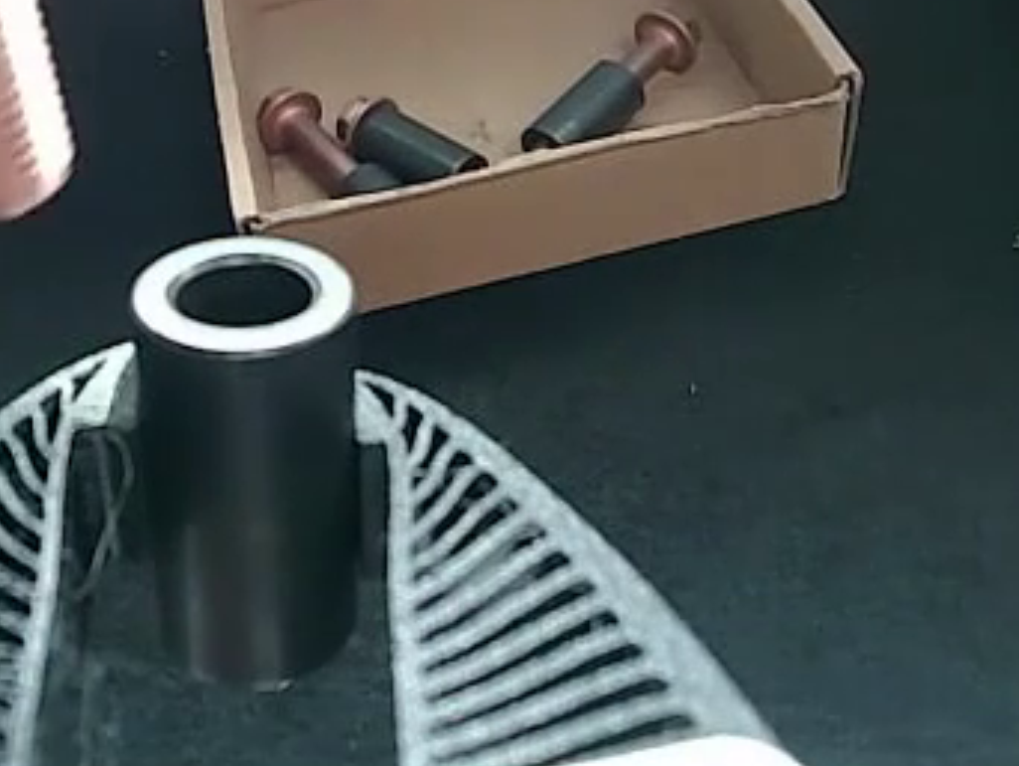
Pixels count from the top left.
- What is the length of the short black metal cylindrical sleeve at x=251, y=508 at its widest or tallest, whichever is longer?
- Probably 4.1 cm.
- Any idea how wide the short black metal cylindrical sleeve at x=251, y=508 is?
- Close to 1.9 cm.
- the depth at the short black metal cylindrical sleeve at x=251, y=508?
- The depth is 11.3 cm.
